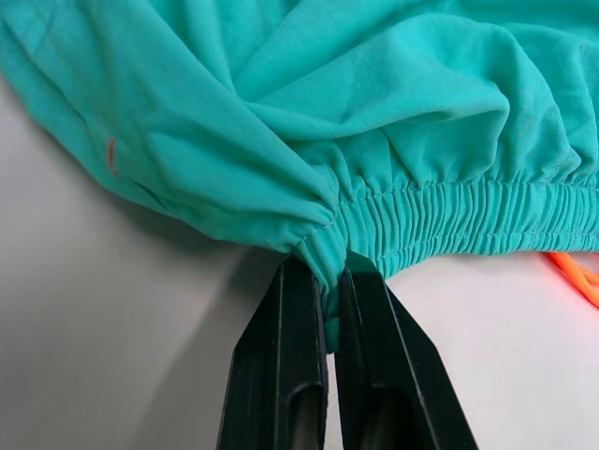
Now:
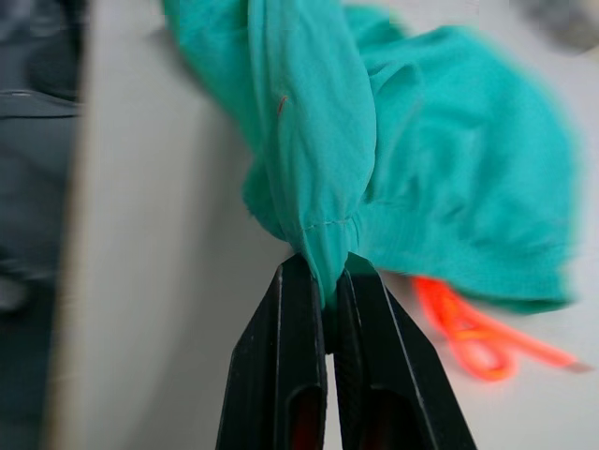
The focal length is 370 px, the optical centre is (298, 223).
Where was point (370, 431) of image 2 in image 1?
on the gripper
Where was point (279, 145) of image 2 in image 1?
moved
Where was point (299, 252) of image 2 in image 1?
on the gripper
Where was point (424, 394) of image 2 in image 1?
on the gripper
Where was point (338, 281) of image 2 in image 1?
on the gripper
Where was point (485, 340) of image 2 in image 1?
out of view
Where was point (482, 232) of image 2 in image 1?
out of view
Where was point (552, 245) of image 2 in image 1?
out of view
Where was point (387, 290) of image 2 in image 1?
on the gripper
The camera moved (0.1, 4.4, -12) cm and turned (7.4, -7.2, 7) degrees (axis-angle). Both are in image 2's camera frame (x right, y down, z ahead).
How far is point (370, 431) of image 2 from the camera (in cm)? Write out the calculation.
Same point in image 1: it moves with the camera, so can't triangulate
Depth: about 6.4 cm
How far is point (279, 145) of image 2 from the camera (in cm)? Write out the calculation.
Same point in image 1: it moved, so can't triangulate
Depth: about 10.0 cm
